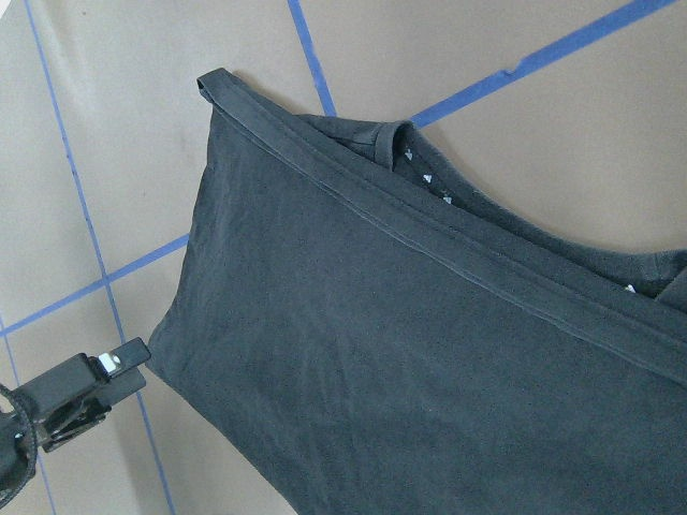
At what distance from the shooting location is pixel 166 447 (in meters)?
0.584

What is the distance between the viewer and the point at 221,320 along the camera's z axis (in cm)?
47.5

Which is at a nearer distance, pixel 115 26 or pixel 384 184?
pixel 384 184

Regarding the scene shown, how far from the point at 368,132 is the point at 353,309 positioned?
13.1 cm

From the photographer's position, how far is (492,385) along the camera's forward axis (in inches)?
12.46

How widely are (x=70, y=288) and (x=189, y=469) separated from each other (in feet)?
0.991

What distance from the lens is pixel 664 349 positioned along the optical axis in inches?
9.97

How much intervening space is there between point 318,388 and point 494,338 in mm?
162

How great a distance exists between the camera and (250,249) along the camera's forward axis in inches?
17.16

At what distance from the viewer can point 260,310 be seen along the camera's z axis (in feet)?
1.449

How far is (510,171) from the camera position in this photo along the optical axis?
0.296 m

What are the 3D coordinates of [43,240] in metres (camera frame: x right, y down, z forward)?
(-0.428, -0.021, 0.704)

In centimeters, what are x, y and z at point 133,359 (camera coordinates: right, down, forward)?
(-19.3, 9.5, 45.4)

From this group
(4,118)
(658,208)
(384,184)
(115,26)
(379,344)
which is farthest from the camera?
(4,118)

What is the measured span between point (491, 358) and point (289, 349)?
18.0 centimetres

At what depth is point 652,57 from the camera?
24.7cm

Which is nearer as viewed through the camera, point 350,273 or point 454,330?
point 454,330

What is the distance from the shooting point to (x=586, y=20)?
10.30 inches

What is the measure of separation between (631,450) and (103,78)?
590 mm

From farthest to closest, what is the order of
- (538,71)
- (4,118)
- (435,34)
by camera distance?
(4,118), (435,34), (538,71)

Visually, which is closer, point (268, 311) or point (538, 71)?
point (538, 71)

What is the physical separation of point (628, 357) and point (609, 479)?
2.89 inches

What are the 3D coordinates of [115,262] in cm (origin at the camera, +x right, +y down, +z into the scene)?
(-27.4, 0.8, 59.2)
